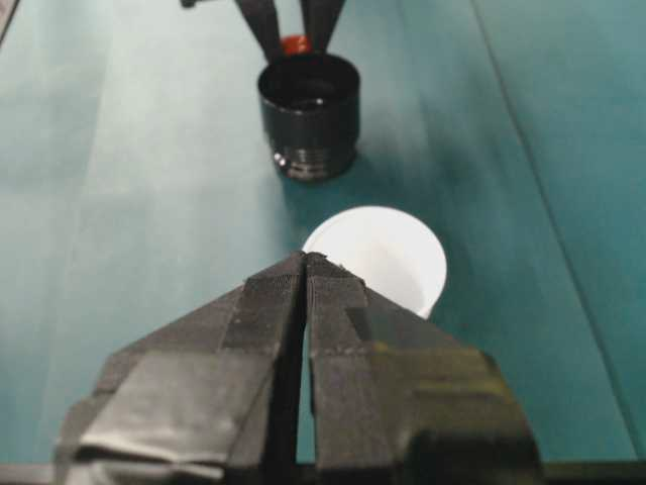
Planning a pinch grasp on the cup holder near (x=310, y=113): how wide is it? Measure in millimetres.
It measures about 62 millimetres.

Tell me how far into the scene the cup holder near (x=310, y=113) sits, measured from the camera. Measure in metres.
About 0.381 metres from the camera.

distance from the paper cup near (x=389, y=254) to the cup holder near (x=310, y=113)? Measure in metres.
The distance is about 0.098 metres.

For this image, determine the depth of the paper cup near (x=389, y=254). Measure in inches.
Roughly 14.4 inches.

